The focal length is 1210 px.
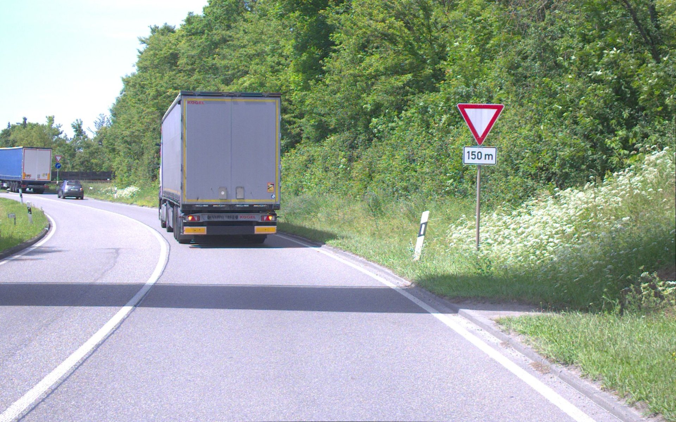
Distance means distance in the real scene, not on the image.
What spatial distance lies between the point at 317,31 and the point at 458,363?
4675 centimetres

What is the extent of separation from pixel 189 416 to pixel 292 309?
287 inches

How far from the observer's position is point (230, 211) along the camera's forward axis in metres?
33.5

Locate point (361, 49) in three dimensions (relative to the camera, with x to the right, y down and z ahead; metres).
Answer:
(1.01, -6.14, 47.25)

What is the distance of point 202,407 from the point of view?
336 inches

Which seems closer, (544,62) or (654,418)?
(654,418)

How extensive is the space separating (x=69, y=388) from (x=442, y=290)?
25.9 feet

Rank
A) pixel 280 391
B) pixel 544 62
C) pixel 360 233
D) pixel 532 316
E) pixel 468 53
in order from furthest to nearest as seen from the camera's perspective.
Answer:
pixel 468 53 > pixel 360 233 > pixel 544 62 > pixel 532 316 > pixel 280 391

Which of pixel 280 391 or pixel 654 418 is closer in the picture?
pixel 654 418

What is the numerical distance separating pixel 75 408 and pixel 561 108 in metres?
18.9

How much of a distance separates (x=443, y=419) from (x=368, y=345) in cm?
370

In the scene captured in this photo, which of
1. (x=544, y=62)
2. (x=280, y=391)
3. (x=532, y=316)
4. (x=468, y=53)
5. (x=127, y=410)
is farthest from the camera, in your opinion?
(x=468, y=53)

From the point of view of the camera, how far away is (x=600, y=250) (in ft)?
54.7

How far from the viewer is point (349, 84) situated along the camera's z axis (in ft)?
158

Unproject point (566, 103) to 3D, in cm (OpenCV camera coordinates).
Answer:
(486, -215, 2539)

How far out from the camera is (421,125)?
42.0 meters

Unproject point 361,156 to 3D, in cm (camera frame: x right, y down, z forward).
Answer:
(107, -207, 5001)

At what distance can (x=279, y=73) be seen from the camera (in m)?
62.4

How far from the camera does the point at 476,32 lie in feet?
138

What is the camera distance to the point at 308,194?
186 feet

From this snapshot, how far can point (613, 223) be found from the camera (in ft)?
60.8

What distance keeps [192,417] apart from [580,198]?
13.4m

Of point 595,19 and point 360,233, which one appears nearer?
point 595,19
